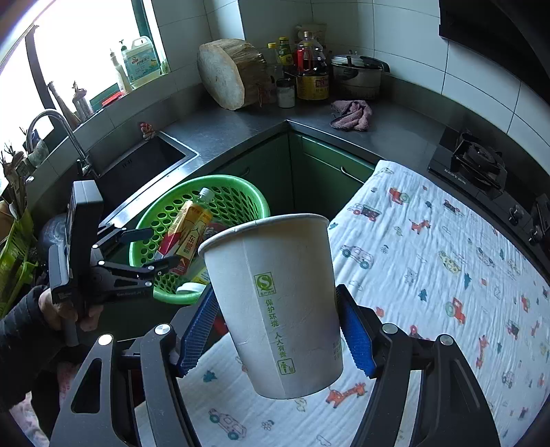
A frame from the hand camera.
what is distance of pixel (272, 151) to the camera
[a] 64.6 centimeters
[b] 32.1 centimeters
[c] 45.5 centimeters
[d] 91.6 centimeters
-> a
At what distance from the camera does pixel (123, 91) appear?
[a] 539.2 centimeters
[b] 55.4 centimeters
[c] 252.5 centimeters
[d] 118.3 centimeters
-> b
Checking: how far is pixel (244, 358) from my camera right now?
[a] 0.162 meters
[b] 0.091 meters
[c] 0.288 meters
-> b
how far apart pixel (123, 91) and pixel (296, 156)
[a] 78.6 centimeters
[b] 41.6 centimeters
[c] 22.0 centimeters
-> a
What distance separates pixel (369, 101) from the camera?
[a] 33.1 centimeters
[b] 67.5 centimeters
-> b
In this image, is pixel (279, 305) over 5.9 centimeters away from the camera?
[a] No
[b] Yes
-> b
